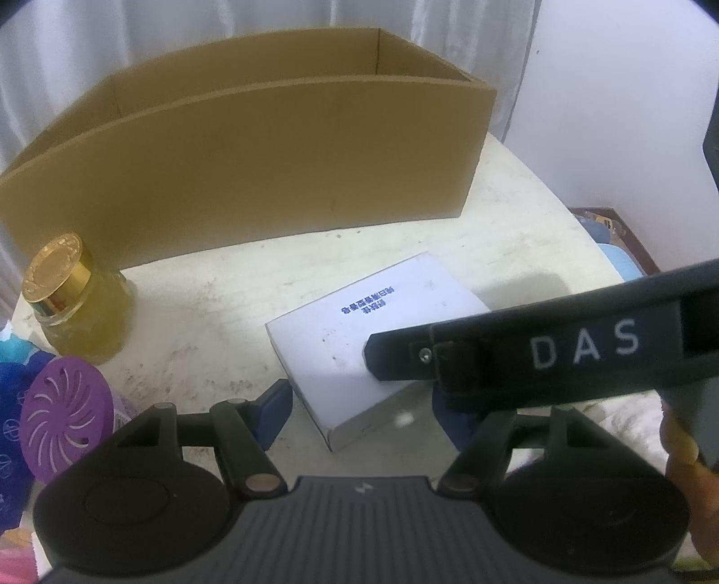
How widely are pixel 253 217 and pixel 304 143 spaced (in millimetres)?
61

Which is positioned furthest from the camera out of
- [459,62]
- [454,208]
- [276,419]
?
[459,62]

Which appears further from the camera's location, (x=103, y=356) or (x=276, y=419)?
(x=103, y=356)

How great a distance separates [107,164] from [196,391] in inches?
6.11

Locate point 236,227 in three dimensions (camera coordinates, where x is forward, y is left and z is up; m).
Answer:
(0.212, 0.086, 0.053)

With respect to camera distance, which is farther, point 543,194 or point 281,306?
point 543,194

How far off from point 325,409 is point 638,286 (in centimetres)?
10.9

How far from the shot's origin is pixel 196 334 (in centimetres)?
17.5

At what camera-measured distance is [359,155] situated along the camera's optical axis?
0.193 m

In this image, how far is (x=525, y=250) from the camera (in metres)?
0.235

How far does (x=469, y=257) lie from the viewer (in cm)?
22.5

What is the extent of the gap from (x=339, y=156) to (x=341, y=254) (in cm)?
6.4

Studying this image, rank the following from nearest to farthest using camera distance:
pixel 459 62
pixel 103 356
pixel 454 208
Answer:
pixel 103 356, pixel 454 208, pixel 459 62

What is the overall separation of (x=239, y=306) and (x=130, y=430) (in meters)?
0.121

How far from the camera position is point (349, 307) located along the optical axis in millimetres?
148

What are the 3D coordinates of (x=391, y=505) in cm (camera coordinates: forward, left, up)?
(5.4, -0.5, -3.7)

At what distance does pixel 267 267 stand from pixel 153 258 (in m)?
0.095

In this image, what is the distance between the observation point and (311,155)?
187 millimetres

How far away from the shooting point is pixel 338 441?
0.437ft

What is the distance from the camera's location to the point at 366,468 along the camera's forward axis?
145mm

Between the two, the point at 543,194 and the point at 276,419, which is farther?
the point at 543,194

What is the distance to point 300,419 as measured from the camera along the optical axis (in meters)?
0.156

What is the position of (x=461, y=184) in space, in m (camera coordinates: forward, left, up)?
(0.224, -0.072, 0.088)
